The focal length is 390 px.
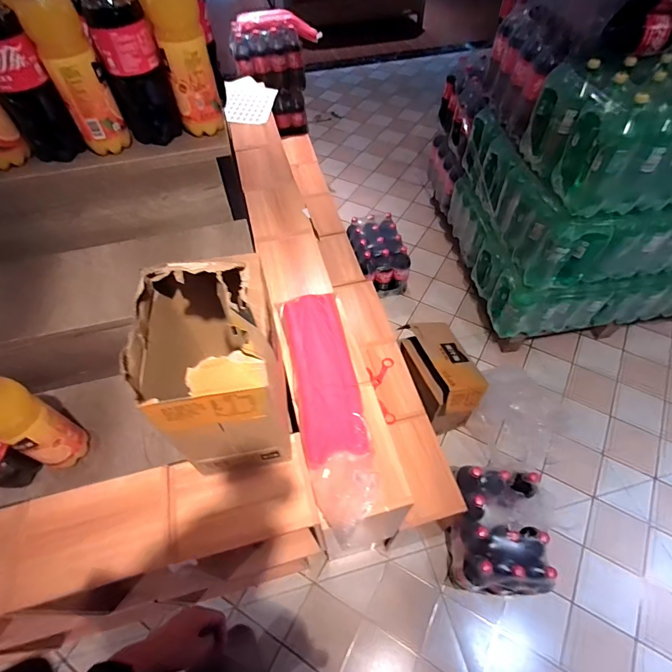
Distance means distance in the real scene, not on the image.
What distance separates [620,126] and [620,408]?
3.865ft

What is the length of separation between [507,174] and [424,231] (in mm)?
859

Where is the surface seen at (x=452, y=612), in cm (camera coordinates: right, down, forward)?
(37.8, 89.5, 127.7)

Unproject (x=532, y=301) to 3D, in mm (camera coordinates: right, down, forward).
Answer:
(764, -134, 1536)

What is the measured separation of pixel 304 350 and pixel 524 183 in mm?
1093

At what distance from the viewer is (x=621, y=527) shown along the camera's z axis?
1.42m

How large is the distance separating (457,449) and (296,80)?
6.640ft

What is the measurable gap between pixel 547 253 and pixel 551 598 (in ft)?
3.79

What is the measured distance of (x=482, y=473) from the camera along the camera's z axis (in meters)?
1.25

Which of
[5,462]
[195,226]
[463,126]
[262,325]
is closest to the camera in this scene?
[262,325]

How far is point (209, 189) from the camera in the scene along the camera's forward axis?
0.96 metres

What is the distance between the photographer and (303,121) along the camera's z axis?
230.1 cm

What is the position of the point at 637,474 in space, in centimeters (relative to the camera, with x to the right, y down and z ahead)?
(116.6, 53.6, 152.2)

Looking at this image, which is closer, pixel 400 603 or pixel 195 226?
pixel 195 226

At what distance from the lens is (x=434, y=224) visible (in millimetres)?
2392

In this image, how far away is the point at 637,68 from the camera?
1143 mm

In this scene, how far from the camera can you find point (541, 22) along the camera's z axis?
128.9 cm

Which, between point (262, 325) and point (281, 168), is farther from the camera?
point (281, 168)

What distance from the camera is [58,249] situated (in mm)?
972

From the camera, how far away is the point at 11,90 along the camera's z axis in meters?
0.73

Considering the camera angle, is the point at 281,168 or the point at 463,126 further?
the point at 463,126

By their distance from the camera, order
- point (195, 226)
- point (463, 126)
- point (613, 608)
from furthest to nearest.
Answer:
point (463, 126), point (613, 608), point (195, 226)

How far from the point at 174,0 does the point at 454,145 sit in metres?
1.59
